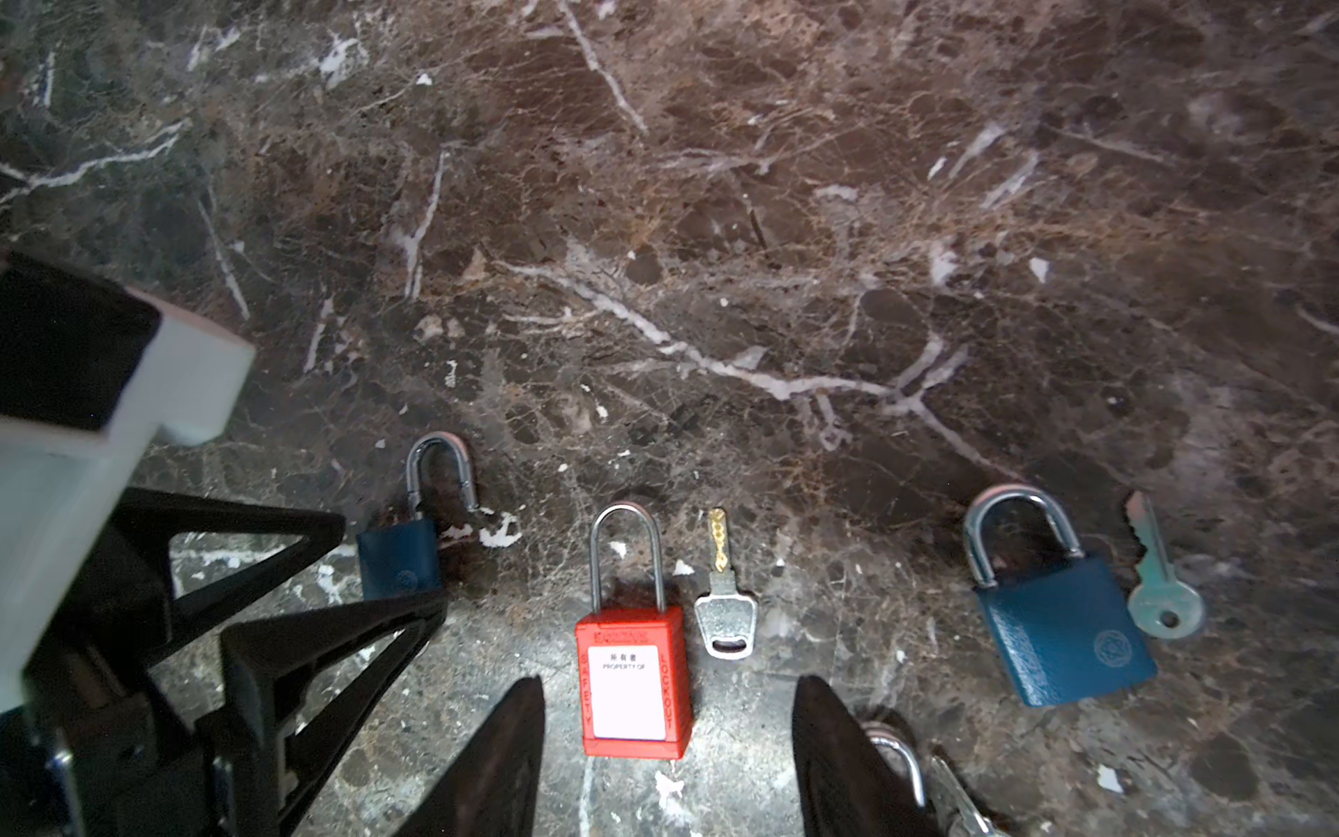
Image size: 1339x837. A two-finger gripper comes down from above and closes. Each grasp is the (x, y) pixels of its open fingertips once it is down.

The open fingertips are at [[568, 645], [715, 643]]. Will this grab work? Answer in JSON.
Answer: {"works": true}

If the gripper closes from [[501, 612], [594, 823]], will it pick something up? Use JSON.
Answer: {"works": false, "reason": "misses"}

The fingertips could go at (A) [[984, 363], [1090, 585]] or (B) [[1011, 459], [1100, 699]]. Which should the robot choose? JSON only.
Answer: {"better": "B", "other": "finger_hits_object"}

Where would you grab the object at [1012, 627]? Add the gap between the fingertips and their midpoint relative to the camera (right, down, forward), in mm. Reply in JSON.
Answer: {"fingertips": [[937, 609], [1130, 549]], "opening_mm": 60, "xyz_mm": [121, 45, 155]}

